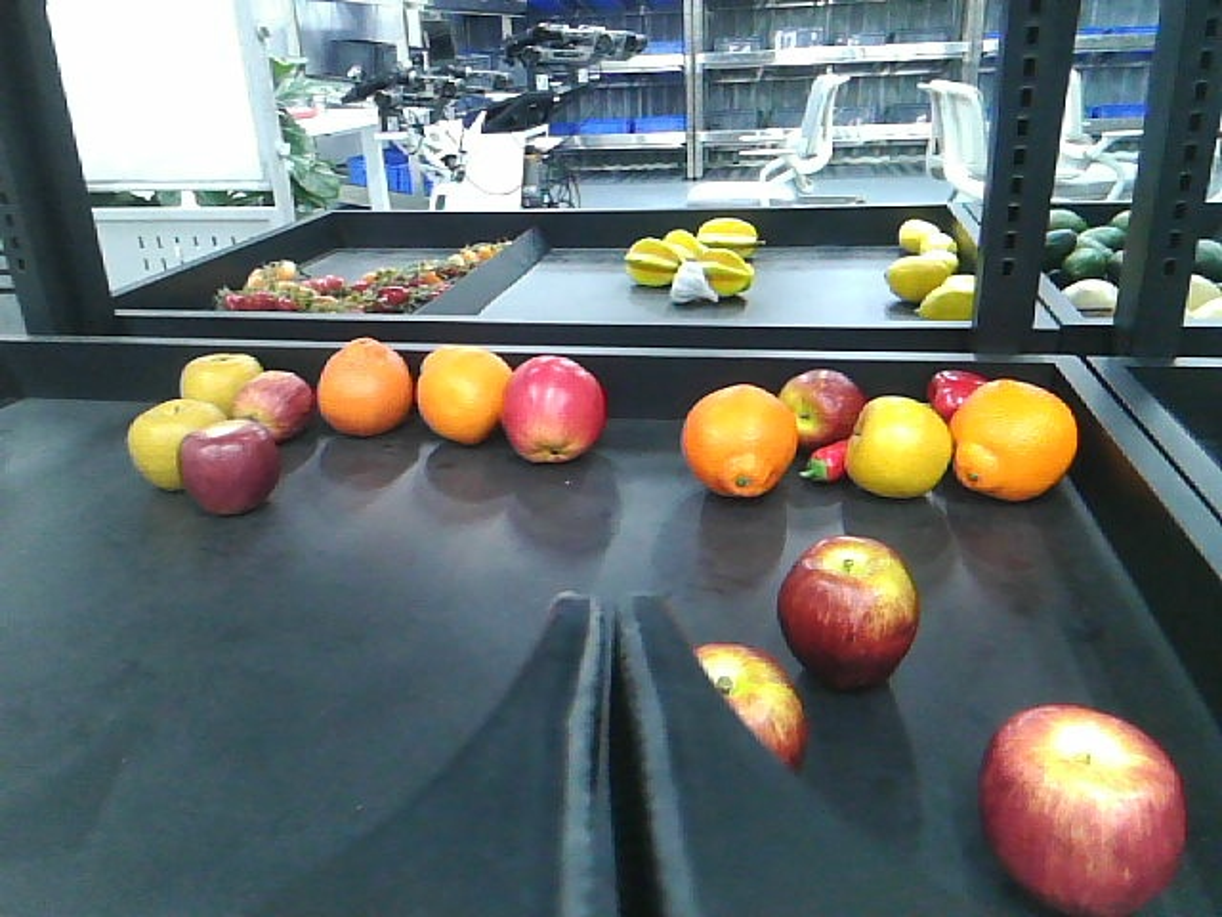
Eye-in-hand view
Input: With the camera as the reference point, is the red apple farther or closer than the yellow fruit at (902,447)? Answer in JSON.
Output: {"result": "closer"}
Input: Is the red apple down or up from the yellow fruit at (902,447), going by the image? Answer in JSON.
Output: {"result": "down"}
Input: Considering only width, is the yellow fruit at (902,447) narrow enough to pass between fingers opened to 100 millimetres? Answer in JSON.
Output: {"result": true}
